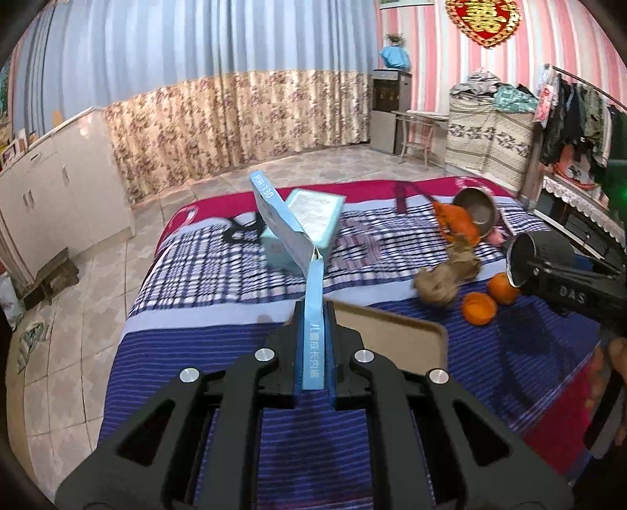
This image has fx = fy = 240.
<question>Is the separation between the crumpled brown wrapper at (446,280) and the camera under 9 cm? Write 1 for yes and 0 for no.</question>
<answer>0</answer>
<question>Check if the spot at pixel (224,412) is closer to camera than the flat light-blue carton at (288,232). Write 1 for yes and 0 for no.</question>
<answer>1</answer>
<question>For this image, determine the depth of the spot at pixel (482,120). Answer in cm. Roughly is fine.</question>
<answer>140 cm</answer>
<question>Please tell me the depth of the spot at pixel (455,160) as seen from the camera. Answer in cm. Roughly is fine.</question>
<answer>179 cm</answer>
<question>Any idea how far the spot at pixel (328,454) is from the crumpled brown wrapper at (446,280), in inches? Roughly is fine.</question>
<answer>7 in</answer>
